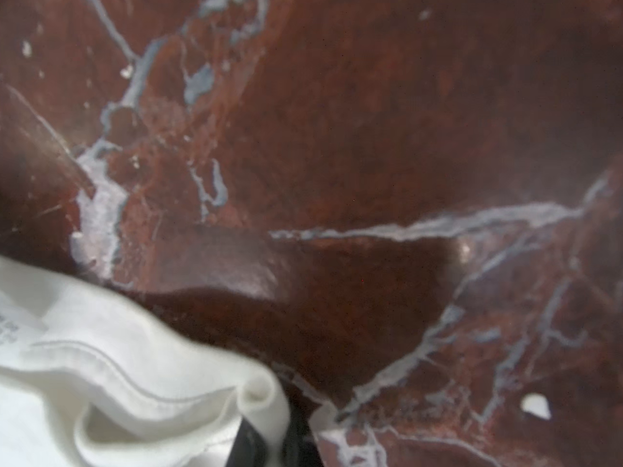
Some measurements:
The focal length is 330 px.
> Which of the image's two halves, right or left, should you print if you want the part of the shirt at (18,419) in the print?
left
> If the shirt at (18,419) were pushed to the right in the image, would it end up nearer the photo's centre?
yes
